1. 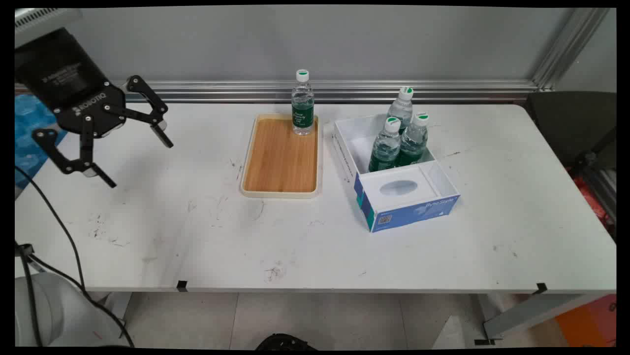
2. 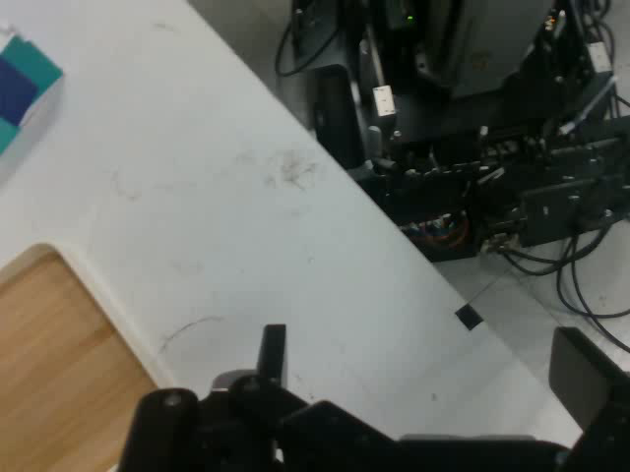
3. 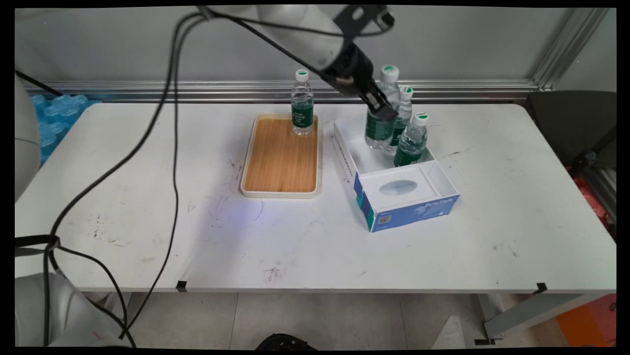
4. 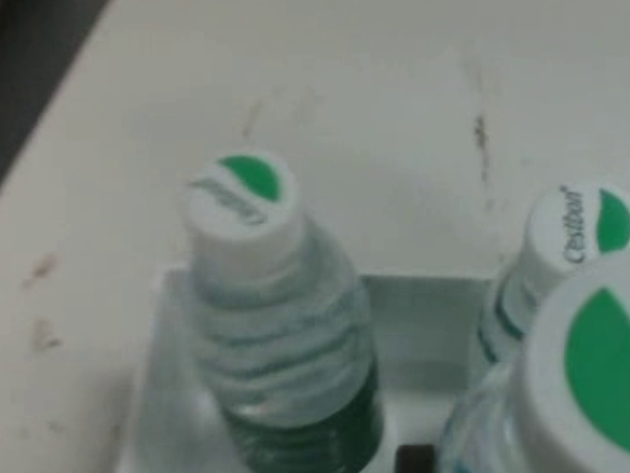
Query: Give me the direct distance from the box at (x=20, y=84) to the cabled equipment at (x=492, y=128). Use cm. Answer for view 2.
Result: 55.4cm
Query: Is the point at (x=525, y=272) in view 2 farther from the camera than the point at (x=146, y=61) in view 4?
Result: yes
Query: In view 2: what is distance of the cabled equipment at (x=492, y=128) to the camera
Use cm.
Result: 78.1cm
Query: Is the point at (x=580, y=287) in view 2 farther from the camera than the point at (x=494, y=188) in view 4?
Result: yes
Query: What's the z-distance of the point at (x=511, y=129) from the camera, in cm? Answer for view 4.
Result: 50.8cm
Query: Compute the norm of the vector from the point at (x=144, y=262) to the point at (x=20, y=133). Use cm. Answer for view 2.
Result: 16.4cm
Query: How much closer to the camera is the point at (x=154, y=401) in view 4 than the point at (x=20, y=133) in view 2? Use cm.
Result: 13.4cm
